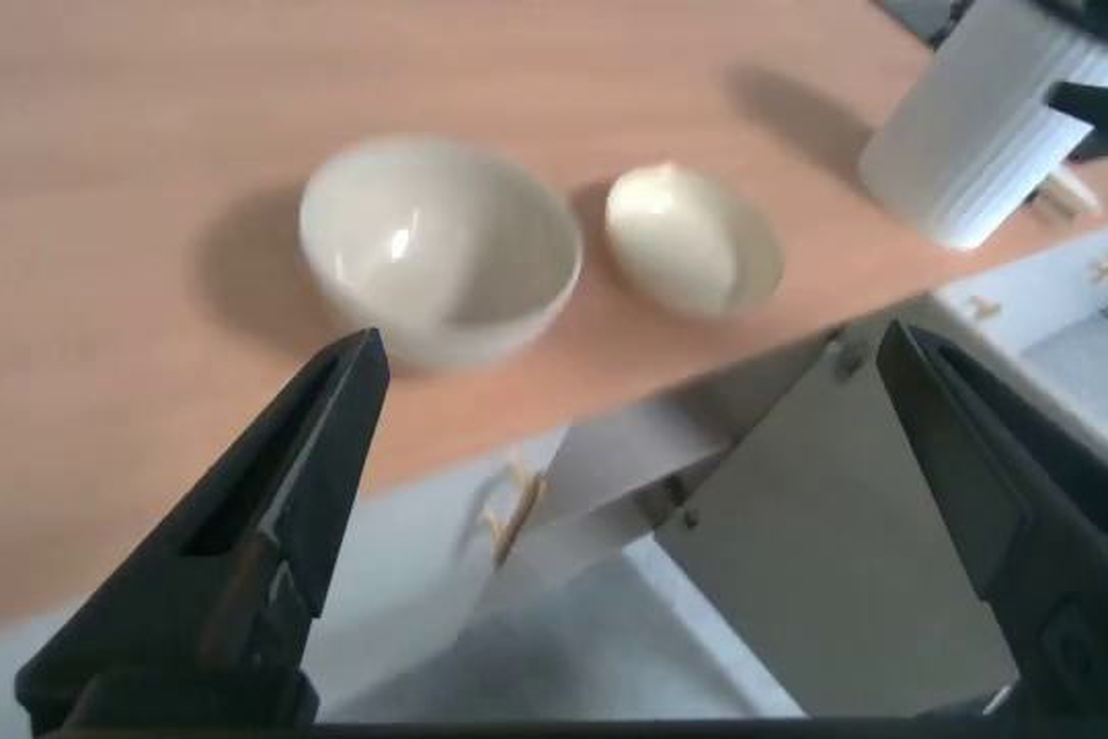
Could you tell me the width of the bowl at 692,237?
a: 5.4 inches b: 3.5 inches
a: 5.4 inches
